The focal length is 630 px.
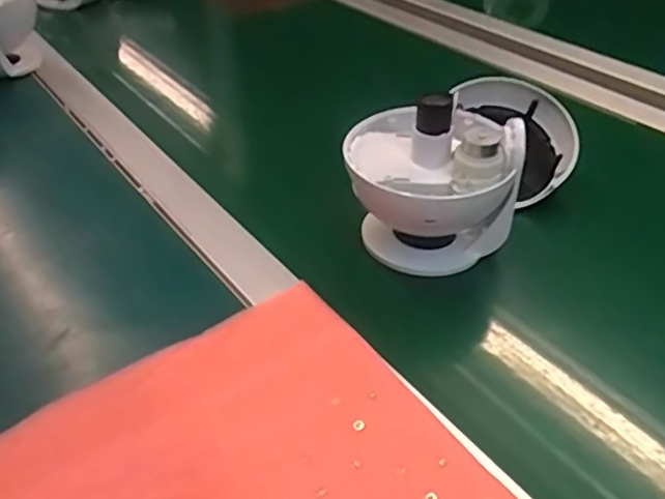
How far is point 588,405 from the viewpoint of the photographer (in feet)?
1.19

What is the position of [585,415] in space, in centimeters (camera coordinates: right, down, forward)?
(14.2, 9.3, 35.5)

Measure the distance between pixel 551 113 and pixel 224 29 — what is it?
2.570 feet

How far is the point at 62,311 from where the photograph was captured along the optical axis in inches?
16.37

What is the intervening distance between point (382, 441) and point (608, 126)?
0.38 metres

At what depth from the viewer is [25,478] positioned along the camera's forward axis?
31.5 centimetres

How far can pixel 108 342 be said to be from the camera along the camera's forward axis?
39.4cm

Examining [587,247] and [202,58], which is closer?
[587,247]

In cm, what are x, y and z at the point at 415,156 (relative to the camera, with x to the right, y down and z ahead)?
(5.7, -6.4, 43.5)

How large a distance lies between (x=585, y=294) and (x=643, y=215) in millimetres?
90

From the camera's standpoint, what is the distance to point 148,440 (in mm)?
330

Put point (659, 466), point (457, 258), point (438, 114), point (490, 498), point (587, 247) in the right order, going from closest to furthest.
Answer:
point (490, 498) → point (659, 466) → point (438, 114) → point (457, 258) → point (587, 247)

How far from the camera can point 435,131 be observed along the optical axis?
415 millimetres

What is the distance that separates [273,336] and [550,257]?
0.33 m

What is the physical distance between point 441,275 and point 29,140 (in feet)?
1.39

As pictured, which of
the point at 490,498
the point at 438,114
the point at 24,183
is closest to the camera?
the point at 490,498

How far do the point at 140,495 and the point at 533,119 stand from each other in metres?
0.42

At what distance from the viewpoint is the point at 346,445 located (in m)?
0.33

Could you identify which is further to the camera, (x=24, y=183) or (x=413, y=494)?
(x=24, y=183)

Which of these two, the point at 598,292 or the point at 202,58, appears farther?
the point at 202,58

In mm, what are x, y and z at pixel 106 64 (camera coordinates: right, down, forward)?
(-363, -296, 1016)

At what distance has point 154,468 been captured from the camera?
318 mm

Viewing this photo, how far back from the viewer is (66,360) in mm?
381
